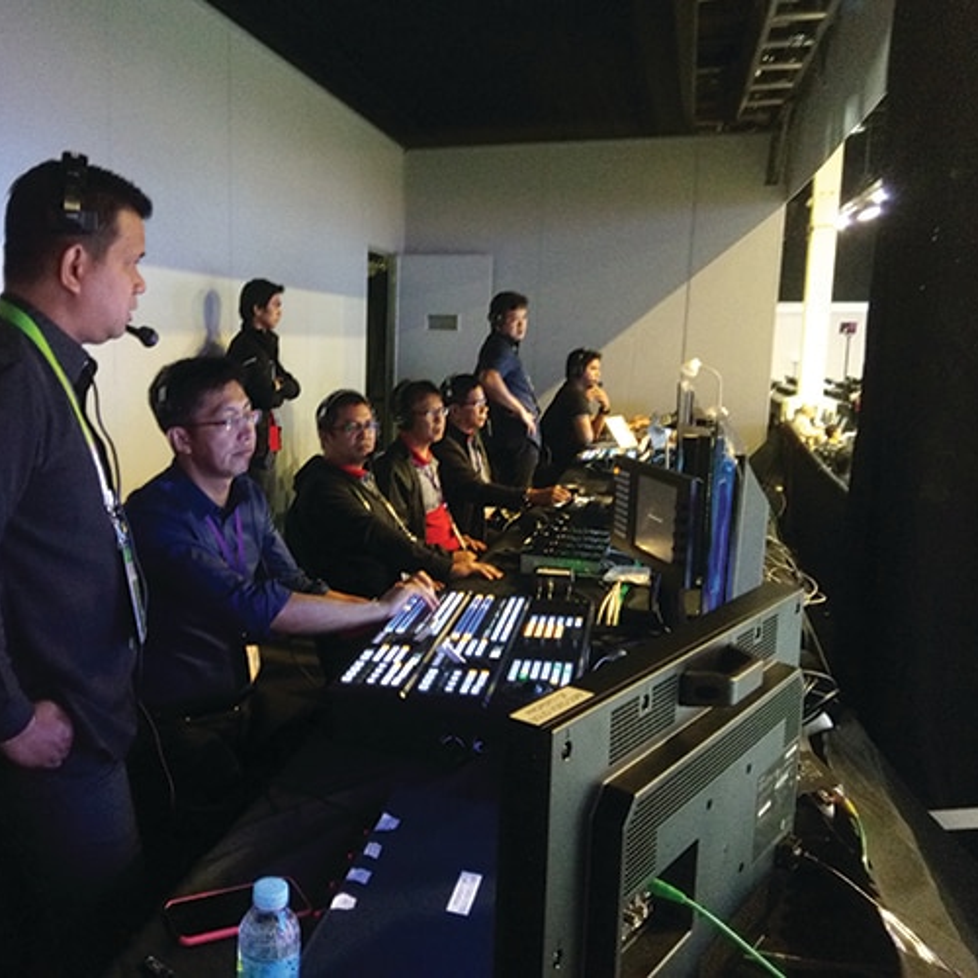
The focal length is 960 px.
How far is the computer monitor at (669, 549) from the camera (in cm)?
170.9
